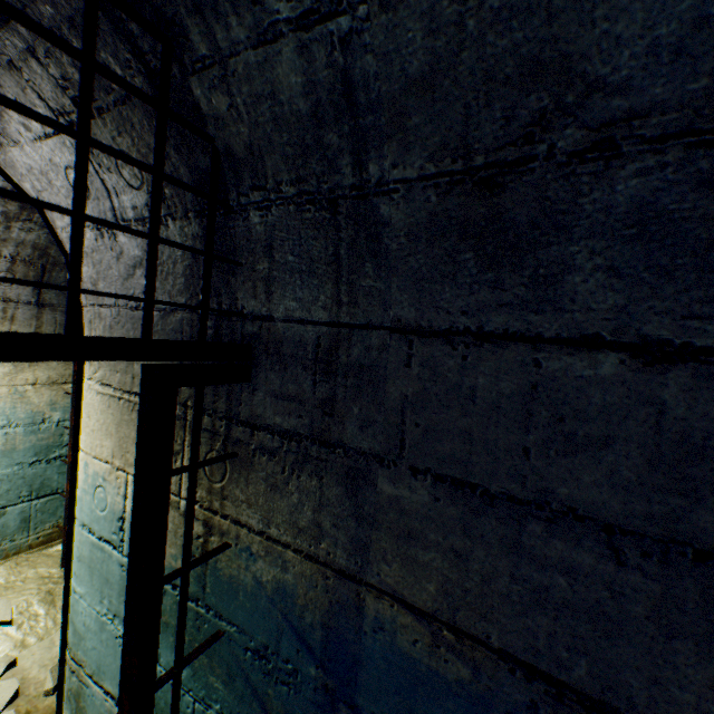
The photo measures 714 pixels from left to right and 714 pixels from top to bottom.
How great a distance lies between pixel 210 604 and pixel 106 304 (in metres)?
1.24

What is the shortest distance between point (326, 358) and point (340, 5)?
74 centimetres

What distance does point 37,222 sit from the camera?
2631mm

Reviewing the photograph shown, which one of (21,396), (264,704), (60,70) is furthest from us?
(21,396)

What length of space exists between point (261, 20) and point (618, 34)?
0.65 m

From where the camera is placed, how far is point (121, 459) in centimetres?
149

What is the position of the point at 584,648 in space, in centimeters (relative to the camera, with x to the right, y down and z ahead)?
(43, 56, 68)

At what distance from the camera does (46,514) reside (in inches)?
123

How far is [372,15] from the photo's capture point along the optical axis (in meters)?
0.65

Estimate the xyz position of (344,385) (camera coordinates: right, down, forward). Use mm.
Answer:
(-35, 77, 964)

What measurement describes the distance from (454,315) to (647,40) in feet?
1.65

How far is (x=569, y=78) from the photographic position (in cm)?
58

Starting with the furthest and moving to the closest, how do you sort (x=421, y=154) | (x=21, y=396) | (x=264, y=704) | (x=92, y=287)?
(x=21, y=396), (x=92, y=287), (x=264, y=704), (x=421, y=154)

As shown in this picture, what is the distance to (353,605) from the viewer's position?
0.95 m

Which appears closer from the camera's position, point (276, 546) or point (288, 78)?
point (288, 78)

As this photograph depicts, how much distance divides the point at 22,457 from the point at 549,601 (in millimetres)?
3861

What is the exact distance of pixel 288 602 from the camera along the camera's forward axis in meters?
1.06

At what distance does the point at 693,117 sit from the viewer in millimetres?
526

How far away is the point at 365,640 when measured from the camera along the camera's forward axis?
93 cm

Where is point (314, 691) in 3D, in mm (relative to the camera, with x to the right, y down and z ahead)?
(-122, 947, 1012)

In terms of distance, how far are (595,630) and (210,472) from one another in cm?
111

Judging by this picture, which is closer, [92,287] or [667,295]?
[667,295]

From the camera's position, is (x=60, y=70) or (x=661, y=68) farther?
(x=60, y=70)
